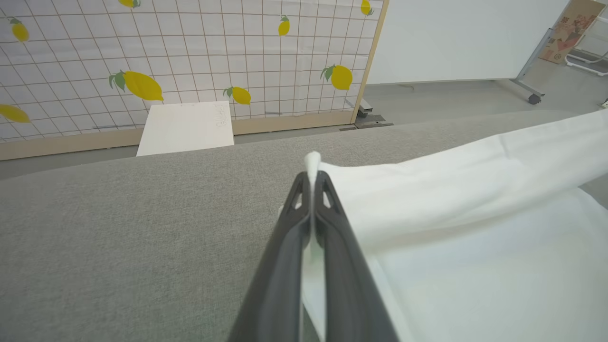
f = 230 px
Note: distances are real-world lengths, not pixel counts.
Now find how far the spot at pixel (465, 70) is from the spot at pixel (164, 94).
52.8 inches.
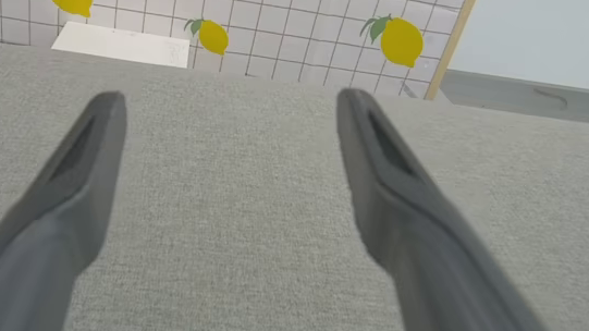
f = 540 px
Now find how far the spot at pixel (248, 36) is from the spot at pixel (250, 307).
28.8 inches.
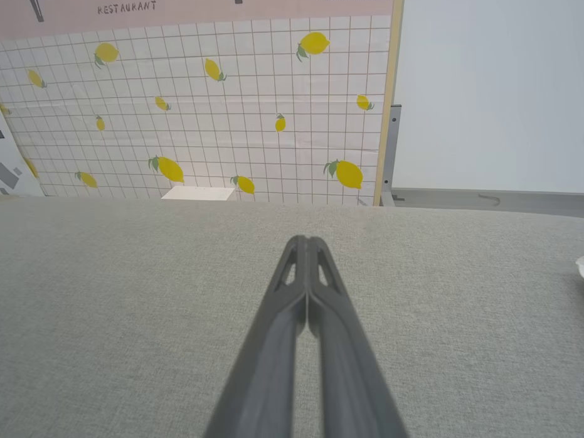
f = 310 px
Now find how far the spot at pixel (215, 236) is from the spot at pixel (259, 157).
23.7 inches.
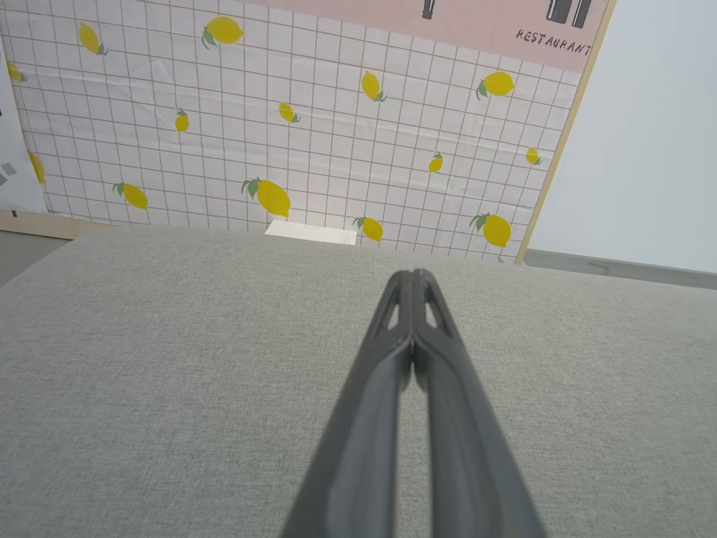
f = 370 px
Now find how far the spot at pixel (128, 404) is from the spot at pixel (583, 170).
46.8 inches.
